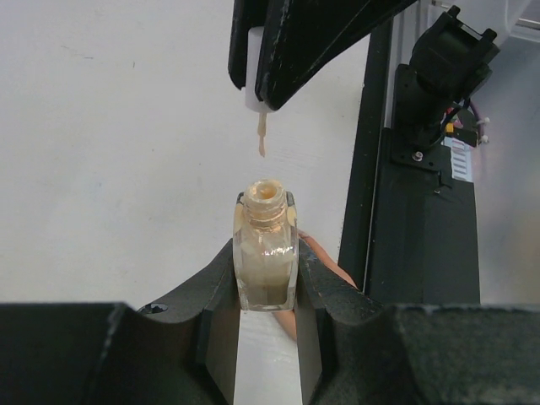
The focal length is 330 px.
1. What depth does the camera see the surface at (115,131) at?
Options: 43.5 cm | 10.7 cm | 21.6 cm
43.5 cm
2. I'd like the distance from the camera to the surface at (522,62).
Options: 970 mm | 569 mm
569 mm
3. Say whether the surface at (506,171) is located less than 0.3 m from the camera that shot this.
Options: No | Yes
No
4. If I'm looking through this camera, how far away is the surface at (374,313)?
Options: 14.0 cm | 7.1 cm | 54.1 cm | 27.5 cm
7.1 cm
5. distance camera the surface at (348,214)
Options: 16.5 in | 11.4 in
16.5 in
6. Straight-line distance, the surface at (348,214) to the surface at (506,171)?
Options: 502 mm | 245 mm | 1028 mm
245 mm
